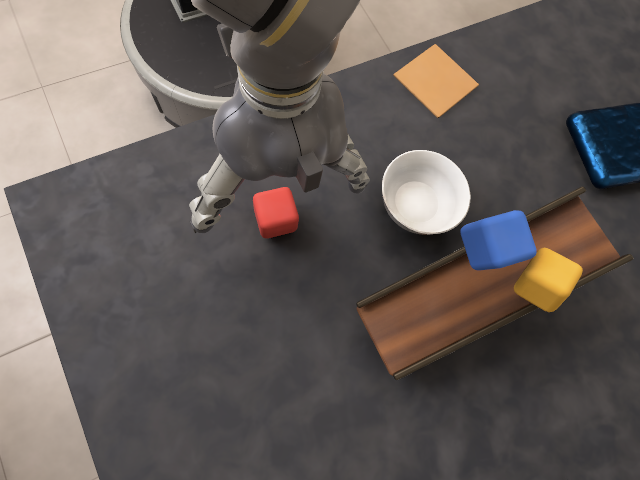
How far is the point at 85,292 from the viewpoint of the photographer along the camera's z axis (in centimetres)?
49.1

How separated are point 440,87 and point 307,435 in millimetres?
535

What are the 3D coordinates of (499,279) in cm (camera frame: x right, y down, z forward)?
(21.1, 4.6, 47.5)

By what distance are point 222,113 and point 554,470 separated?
55.0 cm

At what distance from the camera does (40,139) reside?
1.30 metres

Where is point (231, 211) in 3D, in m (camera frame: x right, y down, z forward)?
(-0.119, -0.038, 0.541)

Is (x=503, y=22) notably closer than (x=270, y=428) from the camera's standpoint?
No

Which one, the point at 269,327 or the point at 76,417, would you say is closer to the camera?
the point at 269,327

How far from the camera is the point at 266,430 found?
1.535ft

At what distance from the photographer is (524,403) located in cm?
50.9

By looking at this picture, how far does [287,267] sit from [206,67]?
0.85m

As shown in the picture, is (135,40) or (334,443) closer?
(334,443)

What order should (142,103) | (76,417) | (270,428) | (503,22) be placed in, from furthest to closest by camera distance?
1. (142,103)
2. (76,417)
3. (503,22)
4. (270,428)

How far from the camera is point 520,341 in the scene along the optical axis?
53.2 cm

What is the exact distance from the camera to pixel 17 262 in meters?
1.18

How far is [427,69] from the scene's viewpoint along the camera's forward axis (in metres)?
0.64

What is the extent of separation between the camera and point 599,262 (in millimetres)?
467

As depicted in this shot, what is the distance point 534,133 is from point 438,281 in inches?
12.89

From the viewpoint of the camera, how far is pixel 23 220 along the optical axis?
508mm

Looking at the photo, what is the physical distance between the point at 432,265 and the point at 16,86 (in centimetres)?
153.2

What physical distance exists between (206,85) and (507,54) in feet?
2.56

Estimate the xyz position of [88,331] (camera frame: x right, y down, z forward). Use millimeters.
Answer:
(-274, 108, 478)

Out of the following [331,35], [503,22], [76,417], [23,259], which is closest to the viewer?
[331,35]
